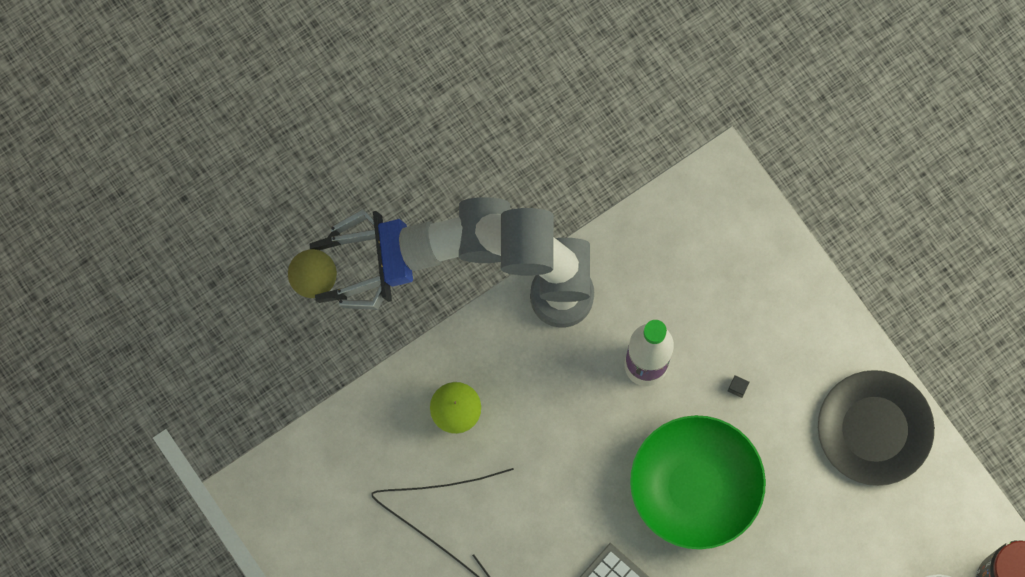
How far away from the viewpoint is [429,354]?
397.4 centimetres

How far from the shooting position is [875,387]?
395.8cm

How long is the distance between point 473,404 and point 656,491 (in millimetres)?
282

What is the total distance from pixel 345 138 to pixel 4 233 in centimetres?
61.0

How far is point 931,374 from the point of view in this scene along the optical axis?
484.1cm

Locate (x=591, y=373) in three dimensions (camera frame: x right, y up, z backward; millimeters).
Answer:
(111, -118, -3969)

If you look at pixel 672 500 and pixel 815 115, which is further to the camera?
pixel 815 115

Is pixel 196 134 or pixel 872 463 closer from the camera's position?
pixel 872 463

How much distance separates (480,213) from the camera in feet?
12.317

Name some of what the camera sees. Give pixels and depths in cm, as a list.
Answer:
- ball (312, 273): 382.4 cm
- bowl (698, 482): 393.2 cm

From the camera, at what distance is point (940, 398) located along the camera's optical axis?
4831mm

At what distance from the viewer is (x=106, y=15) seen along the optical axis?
16.316ft

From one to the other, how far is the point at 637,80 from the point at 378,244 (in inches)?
48.73

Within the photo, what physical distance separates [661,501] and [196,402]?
1168 mm

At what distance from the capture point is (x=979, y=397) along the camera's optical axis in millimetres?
4833

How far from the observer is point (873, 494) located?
12.907 feet

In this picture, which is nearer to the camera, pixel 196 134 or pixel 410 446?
pixel 410 446

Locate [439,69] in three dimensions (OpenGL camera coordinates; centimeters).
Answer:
(-12.7, 38.2, -495.6)
